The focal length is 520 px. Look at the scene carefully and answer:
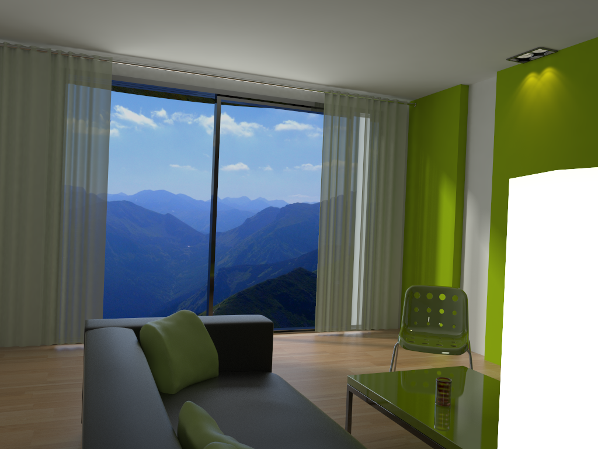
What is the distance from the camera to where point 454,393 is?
268 cm

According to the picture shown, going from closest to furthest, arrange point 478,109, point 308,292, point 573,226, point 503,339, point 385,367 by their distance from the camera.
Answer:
point 573,226
point 503,339
point 385,367
point 478,109
point 308,292

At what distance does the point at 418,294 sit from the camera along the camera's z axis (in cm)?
572

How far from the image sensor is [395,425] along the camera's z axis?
3103 mm

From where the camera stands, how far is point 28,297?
4.46 meters

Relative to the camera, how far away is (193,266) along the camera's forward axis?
11.3 m

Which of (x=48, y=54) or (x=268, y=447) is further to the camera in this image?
(x=48, y=54)

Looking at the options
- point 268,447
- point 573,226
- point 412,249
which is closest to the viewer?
point 573,226

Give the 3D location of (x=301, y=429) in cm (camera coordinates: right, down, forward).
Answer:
(1, 82, 208)

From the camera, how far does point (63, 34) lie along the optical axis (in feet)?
13.8

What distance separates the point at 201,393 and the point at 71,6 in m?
2.85

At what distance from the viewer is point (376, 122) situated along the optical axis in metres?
5.71

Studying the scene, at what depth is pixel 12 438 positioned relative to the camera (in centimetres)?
272

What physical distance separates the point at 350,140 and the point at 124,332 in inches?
145

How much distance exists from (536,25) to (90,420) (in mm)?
3677

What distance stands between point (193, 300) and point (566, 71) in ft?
29.4

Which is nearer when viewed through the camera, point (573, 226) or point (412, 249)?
point (573, 226)

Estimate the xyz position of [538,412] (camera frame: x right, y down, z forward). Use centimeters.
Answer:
(15, 12, 33)

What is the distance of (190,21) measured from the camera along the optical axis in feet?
12.5

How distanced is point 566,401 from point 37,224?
4.82 meters

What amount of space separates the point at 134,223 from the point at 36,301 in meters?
6.48

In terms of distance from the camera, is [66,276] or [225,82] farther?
[225,82]

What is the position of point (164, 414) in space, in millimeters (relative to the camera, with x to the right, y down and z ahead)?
(-399, 562, 1535)
